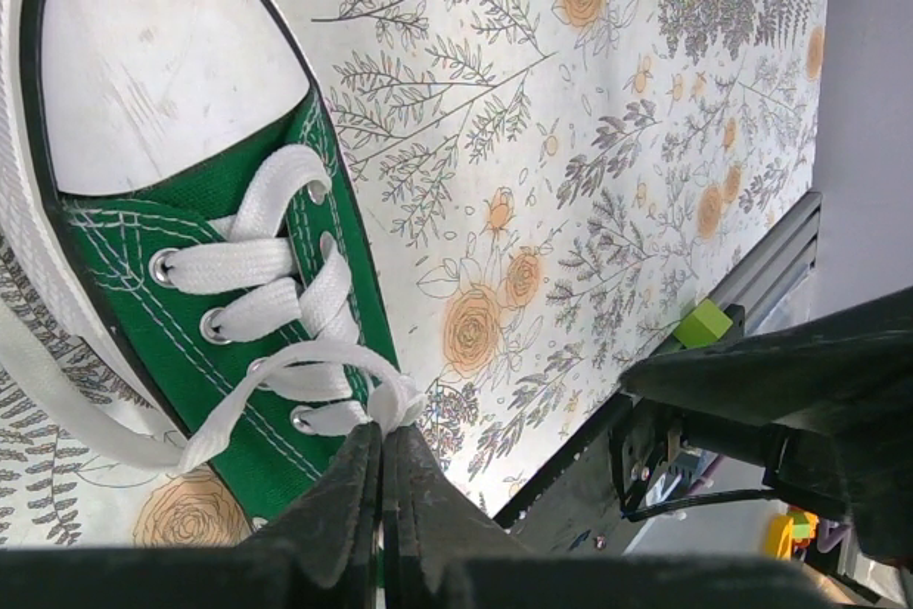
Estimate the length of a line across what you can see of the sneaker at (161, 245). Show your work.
Physical span ≈ 8.7 cm
Endpoints: (35, 286), (348, 185)
Apparent span = √((348 − 35)² + (286 − 185)²) = 329 px
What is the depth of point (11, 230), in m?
0.141
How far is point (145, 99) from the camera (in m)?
0.131
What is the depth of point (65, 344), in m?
0.171
